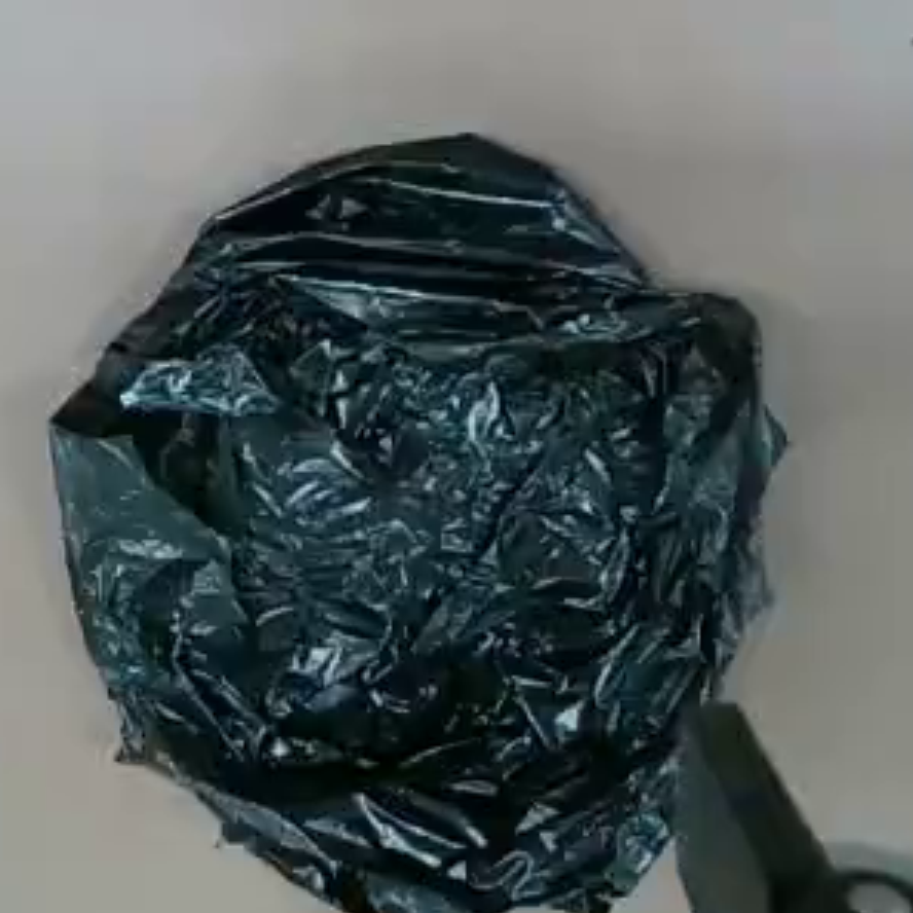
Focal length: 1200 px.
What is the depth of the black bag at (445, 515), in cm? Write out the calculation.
Physical size ~ 32.9 cm
Edge pixels: (219, 819), (634, 262)
Size in the image = sqrt((634 - 219)**2 + (819 - 262)**2) = 695 px
Depth = focal length * physical size / size in the image = 1200 * 32.9 / 695 = 56.8 cm
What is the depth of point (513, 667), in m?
0.603
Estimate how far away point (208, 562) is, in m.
0.582
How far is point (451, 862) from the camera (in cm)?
57.2
